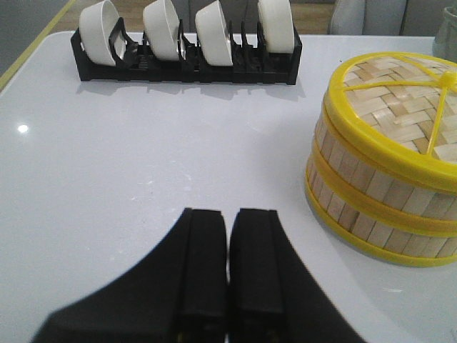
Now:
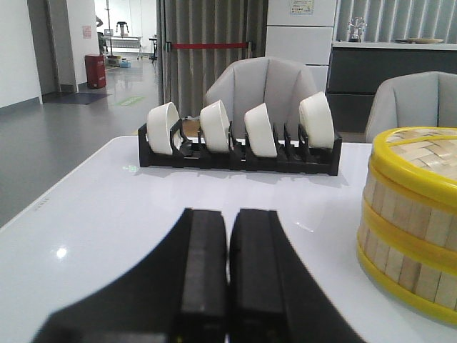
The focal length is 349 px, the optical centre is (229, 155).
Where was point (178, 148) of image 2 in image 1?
[121, 56]
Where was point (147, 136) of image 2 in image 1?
[82, 44]
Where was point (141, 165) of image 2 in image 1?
[82, 79]
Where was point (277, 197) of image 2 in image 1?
[232, 117]
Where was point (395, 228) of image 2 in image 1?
[340, 178]
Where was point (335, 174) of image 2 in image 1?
[293, 83]
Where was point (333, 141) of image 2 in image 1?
[292, 48]
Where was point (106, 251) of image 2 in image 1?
[55, 201]
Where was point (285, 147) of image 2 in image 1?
[243, 51]
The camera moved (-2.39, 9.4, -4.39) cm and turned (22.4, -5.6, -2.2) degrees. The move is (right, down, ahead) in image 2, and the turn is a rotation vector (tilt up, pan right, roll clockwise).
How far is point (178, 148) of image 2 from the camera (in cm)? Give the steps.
Match in image 1: (121, 56)
Lens distortion: small
Without the rotation = (121, 56) rotated by (-22.4, 5.6, 2.2) degrees = (162, 193)
Disparity in y = 193 - 148 = 45 px
Pixels from centre = 193 - 155 = 38 px
Depth = (focal length · move down - pixels from centre · move ahead) / disparity = (349 · 9.4 - 38 · (-4.39)) / 45 = (3280.6 - (-166.82)) / 45 = 3447.42 / 45 = 76.6 cm
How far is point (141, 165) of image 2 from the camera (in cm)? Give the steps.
Match in image 1: (82, 79)
Lens distortion: small
Without the rotation = (82, 79) rotated by (-22.4, 5.6, 2.2) degrees = (123, 213)
Disparity in y = 213 - 165 = 48 px
Pixels from centre = 213 - 155 = 58 px
Depth = (focal length · move down - pixels from centre · move ahead) / disparity = (349 · 9.4 - 58 · (-4.39)) / 48 = (3280.6 - (-254.62)) / 48 = 3535.22 / 48 = 73.7 cm
